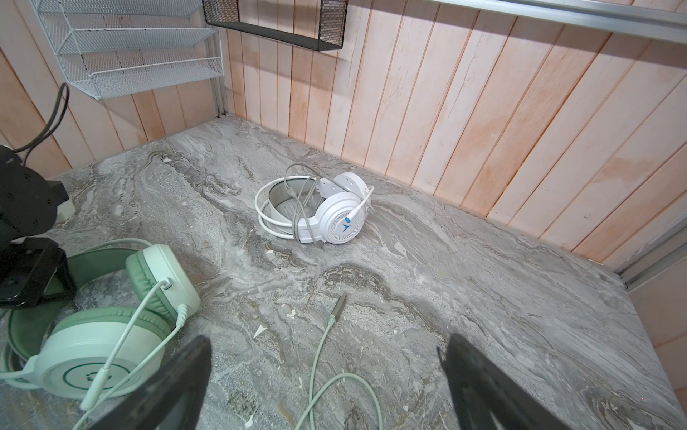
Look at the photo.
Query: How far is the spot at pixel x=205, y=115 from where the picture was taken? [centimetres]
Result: about 85.8 centimetres
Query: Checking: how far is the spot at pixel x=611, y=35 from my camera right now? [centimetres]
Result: about 39.5 centimetres
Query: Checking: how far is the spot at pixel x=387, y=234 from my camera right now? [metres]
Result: about 0.502 metres
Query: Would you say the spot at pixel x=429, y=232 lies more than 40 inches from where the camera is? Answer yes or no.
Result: no
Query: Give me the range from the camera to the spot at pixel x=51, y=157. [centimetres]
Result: about 56.1 centimetres
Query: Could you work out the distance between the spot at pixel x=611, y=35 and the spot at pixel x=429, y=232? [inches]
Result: about 16.4 inches
